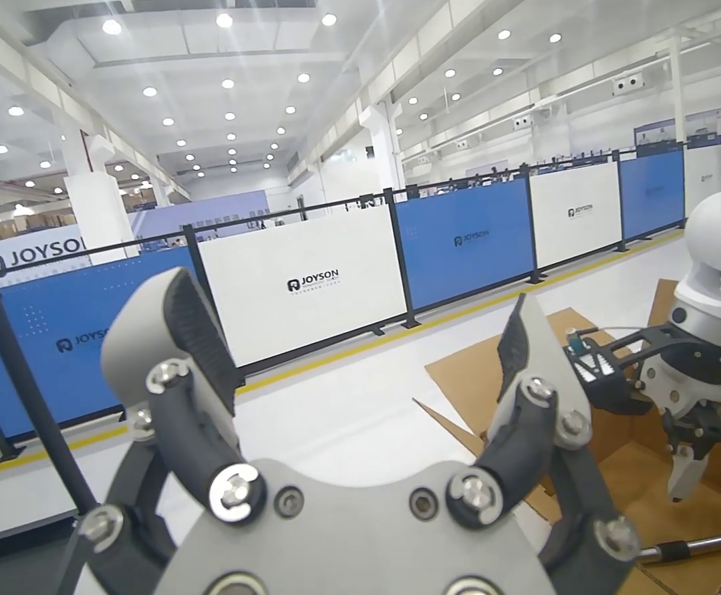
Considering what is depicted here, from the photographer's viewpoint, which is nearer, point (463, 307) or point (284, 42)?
point (463, 307)

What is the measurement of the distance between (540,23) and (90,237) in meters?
13.307

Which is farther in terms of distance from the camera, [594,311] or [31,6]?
[31,6]

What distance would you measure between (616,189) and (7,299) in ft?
17.500

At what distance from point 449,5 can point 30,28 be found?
393.89 inches

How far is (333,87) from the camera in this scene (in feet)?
35.445

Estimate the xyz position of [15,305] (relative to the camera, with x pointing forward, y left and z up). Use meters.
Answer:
(1.800, 2.101, -0.055)

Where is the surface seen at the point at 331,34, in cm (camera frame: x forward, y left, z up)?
(853.0, 85.5, 756.7)

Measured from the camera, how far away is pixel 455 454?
4.543 ft

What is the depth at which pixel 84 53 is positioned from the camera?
7.049 meters

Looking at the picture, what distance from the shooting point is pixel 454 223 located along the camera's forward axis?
2.781 meters

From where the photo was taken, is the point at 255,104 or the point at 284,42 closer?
the point at 284,42

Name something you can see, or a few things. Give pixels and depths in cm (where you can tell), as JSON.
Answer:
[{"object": "rod", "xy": [701, 546]}, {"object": "box", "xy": [488, 366], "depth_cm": 47.7}]

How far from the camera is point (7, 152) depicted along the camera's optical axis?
858.3 centimetres

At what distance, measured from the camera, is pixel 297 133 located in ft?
40.672

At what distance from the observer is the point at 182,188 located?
38.593ft

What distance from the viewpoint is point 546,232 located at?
10.330 feet

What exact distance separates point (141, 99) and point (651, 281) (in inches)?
507.96
